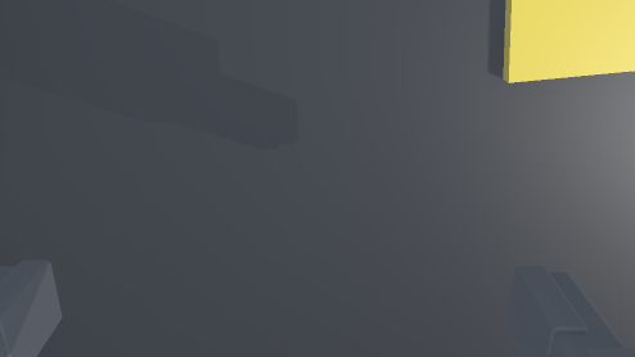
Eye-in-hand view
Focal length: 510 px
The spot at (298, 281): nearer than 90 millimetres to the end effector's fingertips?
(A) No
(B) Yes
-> (B) Yes
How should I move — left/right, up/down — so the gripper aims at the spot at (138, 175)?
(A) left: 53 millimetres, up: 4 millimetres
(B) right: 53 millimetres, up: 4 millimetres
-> (A) left: 53 millimetres, up: 4 millimetres
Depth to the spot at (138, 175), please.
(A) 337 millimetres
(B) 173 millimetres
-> (B) 173 millimetres
